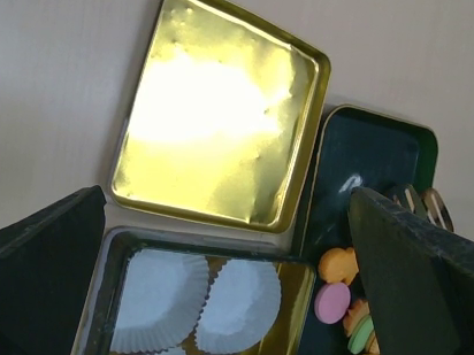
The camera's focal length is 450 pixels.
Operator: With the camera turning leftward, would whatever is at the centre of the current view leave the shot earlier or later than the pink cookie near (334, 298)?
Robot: later
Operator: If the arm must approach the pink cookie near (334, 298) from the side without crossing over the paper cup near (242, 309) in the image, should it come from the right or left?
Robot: right
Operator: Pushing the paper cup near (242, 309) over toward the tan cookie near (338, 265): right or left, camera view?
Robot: right
